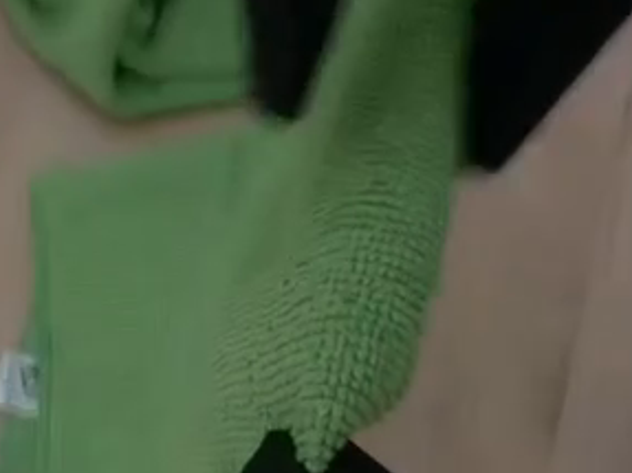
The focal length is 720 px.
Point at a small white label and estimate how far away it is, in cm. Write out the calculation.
Position in the image: (18, 375)
Edges: (15, 353), (15, 414)
Span in the image = 414 - 353 = 61 px
Real span ~ 2.3 cm
Distance from the camera = focal length * real span / span in the image = 720 * 2.3 / 61 = 27.1 cm
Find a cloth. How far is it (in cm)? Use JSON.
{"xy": [122, 12], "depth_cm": 26.0}
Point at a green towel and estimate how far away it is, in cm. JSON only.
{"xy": [265, 273], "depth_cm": 12.4}
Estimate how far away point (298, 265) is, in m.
0.117
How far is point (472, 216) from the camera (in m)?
0.285
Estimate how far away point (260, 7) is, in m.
0.106
